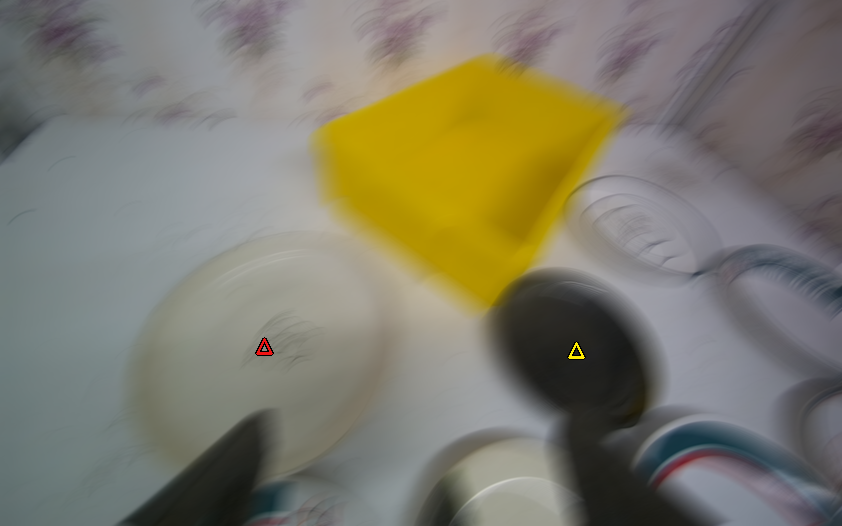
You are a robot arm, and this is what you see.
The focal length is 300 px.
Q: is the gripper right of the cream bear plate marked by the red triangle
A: yes
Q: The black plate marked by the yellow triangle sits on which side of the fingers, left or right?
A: right
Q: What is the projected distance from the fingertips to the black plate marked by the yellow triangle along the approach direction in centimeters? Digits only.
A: 16.4
